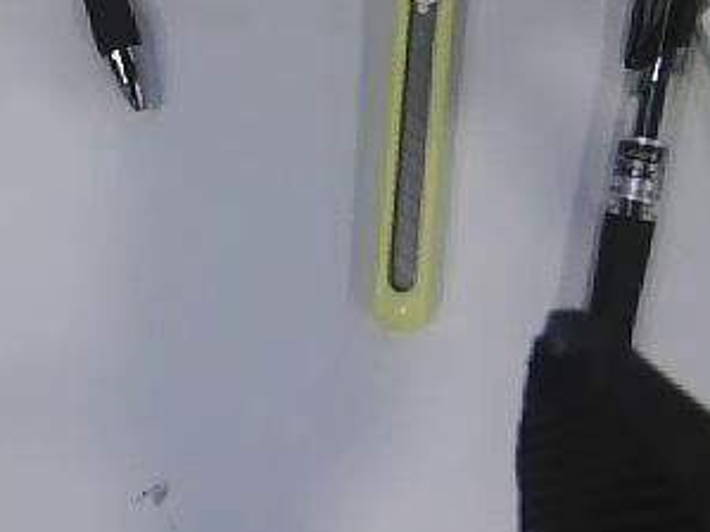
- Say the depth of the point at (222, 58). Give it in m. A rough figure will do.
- Looks like 0.29 m.
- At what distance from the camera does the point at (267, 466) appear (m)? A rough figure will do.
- Around 0.30 m.
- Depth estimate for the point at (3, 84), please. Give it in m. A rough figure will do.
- The depth is 0.29 m.
